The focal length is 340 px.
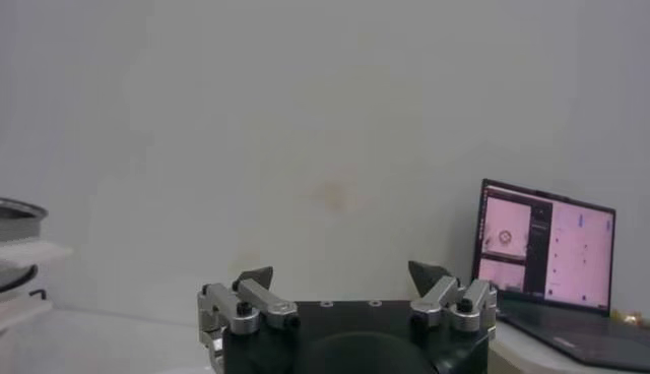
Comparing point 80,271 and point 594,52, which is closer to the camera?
point 80,271

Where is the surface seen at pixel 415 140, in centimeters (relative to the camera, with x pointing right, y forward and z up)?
(20.2, 76.4, 12.0)

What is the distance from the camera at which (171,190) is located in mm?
684

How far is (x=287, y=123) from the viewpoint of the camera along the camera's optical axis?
71.6 centimetres

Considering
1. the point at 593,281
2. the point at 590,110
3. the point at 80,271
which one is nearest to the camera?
the point at 80,271

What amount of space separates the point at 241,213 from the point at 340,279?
0.847 feet

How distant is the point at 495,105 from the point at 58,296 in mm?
1025

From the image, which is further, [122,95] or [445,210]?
[445,210]

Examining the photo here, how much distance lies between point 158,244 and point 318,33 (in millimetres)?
557

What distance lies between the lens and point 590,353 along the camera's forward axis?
1.452 feet

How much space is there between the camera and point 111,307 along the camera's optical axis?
0.66 metres

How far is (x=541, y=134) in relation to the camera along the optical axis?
0.82m

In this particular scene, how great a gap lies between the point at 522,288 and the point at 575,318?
0.325 feet

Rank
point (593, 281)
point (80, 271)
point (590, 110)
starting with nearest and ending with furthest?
point (80, 271) < point (593, 281) < point (590, 110)

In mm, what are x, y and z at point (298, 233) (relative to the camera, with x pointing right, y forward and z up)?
(-63, 719, -86)

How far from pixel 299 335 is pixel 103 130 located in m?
0.71

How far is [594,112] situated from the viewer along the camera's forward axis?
84.4 cm

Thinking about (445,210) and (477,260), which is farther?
(445,210)

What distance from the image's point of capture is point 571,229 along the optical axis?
73.5 centimetres

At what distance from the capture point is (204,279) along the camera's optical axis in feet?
2.25

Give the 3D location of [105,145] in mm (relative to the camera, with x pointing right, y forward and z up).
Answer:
(-450, 671, 96)

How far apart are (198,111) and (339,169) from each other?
0.32 metres

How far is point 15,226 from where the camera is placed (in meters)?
0.34
